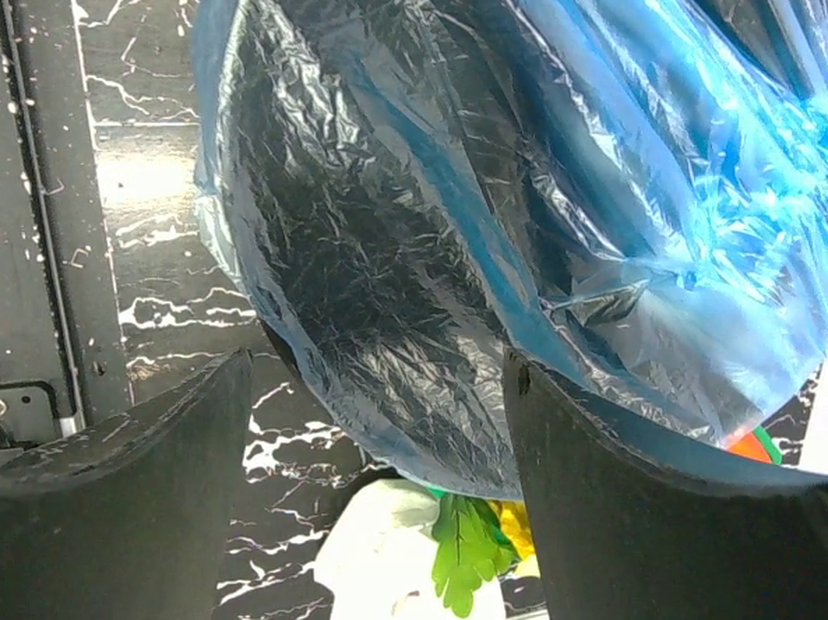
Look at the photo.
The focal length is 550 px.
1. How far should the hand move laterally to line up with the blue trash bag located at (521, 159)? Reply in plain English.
It comes to 0.042 m to the right.
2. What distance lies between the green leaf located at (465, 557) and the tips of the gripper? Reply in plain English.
Looks like 0.310 m.
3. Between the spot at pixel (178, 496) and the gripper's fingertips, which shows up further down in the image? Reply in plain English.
In the image, the spot at pixel (178, 496) appears further down.
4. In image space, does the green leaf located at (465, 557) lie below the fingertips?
Yes.
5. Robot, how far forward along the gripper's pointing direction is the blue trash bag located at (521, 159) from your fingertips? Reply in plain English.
Approximately 0.051 m.
